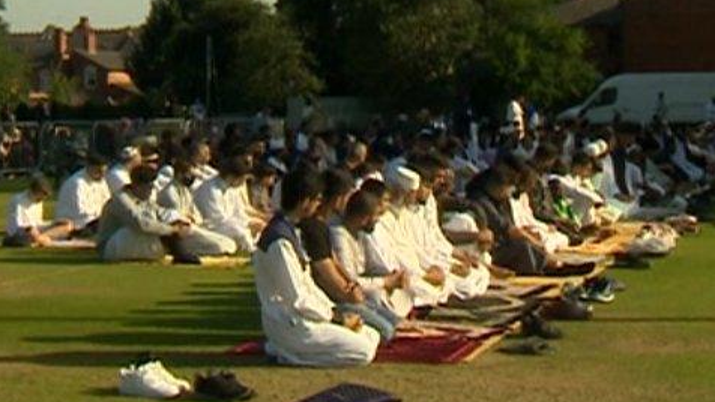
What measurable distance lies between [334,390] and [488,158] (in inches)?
867

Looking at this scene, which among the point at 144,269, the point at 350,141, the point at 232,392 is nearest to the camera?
the point at 232,392

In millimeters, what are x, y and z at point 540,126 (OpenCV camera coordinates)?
(4206, -1714, 37689)

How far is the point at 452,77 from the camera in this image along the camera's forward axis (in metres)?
62.0

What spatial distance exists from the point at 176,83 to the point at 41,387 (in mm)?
68917

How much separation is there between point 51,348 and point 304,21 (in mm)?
66662

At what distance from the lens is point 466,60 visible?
61719 millimetres

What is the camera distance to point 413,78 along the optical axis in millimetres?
62195

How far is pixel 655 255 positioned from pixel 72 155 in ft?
76.8

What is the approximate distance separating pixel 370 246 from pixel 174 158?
859 cm

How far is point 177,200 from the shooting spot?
67.8 feet

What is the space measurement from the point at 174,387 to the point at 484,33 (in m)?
52.6

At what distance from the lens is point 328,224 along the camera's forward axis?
13489 mm

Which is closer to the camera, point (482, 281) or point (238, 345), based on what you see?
point (238, 345)

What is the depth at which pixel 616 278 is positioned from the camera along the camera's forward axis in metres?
17.3

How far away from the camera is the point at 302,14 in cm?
7896

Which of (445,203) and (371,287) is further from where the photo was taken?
(445,203)

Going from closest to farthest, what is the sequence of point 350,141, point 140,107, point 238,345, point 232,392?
point 232,392 → point 238,345 → point 350,141 → point 140,107

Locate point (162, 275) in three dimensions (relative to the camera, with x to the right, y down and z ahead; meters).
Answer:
(-2.14, 0.82, 18.11)

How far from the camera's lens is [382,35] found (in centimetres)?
6204

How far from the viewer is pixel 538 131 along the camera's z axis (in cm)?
3448

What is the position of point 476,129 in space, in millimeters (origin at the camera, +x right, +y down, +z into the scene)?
(2878, -1719, 39416)

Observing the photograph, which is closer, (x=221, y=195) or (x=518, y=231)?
(x=518, y=231)
